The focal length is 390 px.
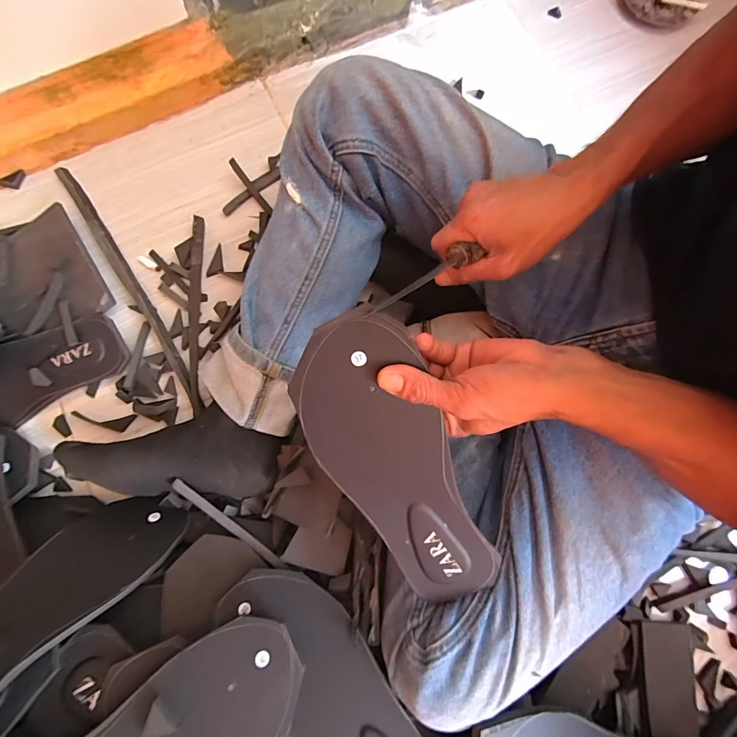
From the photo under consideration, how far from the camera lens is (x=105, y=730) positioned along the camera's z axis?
28.8 cm

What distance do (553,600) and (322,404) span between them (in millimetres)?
251

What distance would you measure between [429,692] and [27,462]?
1.517 ft

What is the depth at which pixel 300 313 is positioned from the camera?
0.404m

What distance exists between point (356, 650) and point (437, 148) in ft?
1.495

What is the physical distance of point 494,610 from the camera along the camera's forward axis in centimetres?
31.8

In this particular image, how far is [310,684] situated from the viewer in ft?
1.058

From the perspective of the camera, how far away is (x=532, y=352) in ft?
0.880

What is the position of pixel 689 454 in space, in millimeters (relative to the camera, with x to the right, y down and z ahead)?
(209, 56, 254)

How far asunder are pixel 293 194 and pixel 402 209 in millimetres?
112

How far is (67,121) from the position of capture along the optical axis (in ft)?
1.664

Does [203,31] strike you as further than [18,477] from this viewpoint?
Yes

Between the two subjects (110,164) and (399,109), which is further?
(110,164)

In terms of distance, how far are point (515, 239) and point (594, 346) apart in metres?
0.130

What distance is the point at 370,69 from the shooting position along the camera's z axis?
0.348 m

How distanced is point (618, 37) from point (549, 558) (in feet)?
2.455

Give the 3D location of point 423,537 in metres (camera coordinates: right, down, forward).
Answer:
(0.044, 0.137, 0.316)

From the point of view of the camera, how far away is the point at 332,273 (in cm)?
40.1

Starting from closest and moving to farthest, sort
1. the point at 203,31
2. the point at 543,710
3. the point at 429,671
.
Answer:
the point at 429,671 < the point at 543,710 < the point at 203,31

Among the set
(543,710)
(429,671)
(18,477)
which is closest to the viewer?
(429,671)

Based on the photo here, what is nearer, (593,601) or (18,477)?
(593,601)

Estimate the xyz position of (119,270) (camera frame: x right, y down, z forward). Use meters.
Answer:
(-0.314, -0.123, 0.493)

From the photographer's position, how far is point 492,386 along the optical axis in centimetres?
25.1
